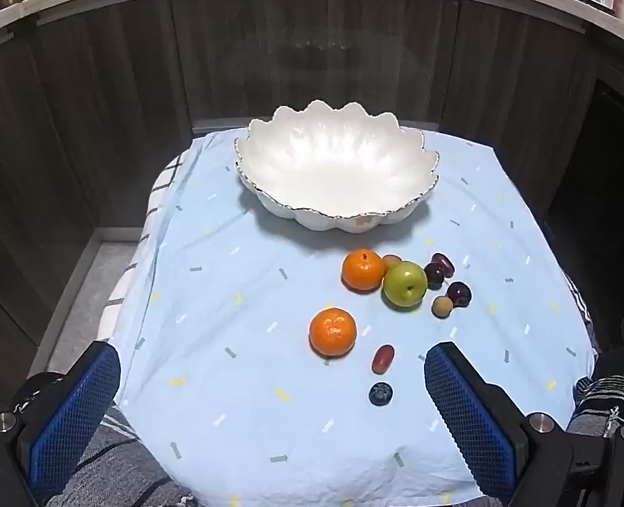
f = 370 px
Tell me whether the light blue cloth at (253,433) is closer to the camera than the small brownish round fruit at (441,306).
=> Yes.
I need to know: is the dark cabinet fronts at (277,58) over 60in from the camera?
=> No.
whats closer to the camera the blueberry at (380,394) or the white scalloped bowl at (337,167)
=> blueberry
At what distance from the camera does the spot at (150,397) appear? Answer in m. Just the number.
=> 0.303
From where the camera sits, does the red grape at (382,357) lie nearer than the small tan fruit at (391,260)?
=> Yes.
